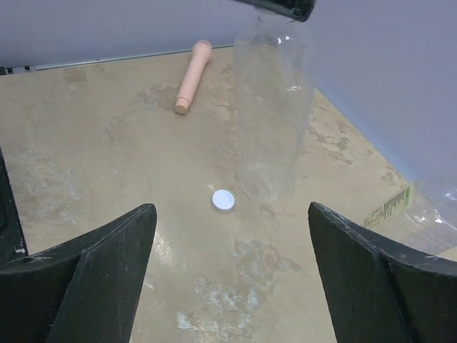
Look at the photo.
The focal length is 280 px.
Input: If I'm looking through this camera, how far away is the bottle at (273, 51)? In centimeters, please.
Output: 19.0 cm
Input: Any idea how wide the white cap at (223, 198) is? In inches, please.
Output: 1.5 in
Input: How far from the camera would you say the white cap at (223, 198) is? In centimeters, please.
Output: 47.7 cm
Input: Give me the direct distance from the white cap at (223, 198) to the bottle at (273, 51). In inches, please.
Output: 12.4 in
